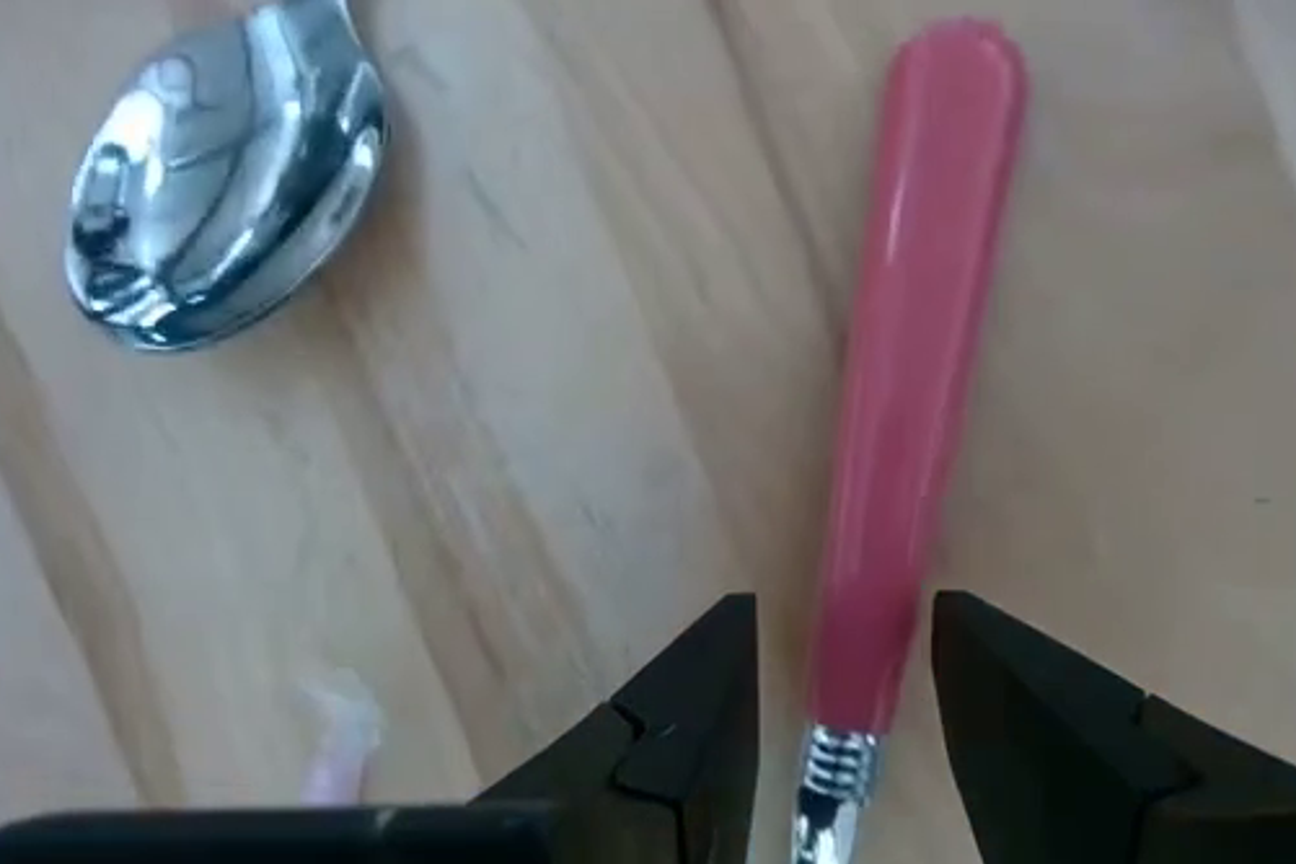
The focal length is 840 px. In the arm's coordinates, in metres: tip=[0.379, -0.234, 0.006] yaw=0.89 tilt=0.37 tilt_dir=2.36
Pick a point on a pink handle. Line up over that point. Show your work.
Pink handle: at (898, 389)
Going straight down, the gripper lands at: (839, 620)
Offset right in the image: about 0.007 m
Offset up in the image: about 0.029 m
Image right, in the arm's axes = (cos(yaw), sin(yaw)) = (cos(0.89), sin(0.89)) = (0.629, 0.777)
Image up, in the arm's axes = (-sin(yaw), cos(yaw)) = (-0.777, 0.629)
Move = offset right * image right + offset up * image up = 0.007 * (0.629, 0.777) + 0.029 * (-0.777, 0.629) = (-0.018, 0.024) m
New position = tip + move = (0.379, -0.234) + (-0.018, 0.024) = (0.361, -0.210) m
Length of the move = sqrt((-0.018)^2 + 0.024^2) = 0.030 m
Lined up before the move (within 0.02 m)? 0.030 >= 0.02, so no
